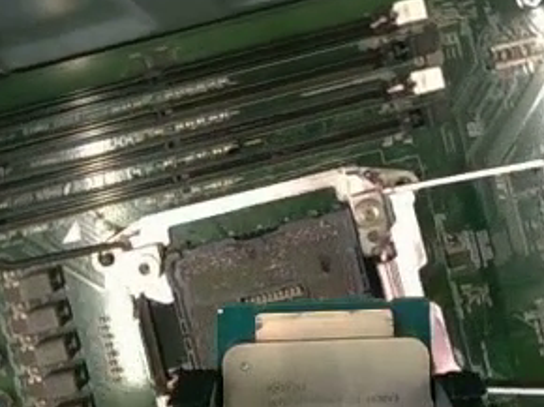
1. What distance is the point at <124, 128> from the camera at? Give it in mm. Use a full sentence.
Along the camera's viewing axis, the point at <124, 128> is 229 millimeters out.
2. Report the depth value at the point at <44, 248>. Give it in mm. Use a full sentence.
The distance from the camera to the point at <44, 248> is 234 millimeters.
3. How much distance separates the camera from the point at <105, 134>? Give it in mm. Use a full sentence.
From the lens, the point at <105, 134> is about 229 millimeters away.
4. What's the depth to the point at <115, 329>? Give it in mm. Use a full sentence.
Looking through the camera, the point at <115, 329> is about 236 millimeters away.
5. How far away does the point at <250, 158> sit from the point where this was shot? Give it in mm. Use a full sentence.
From where the picture was taken, the point at <250, 158> is about 228 millimeters away.
6. Straight-line distance, the point at <105, 134> to the point at <44, 248>? Give it in mm. Use a full sentence.
The point at <105, 134> and the point at <44, 248> sit about 40 millimeters from each other.
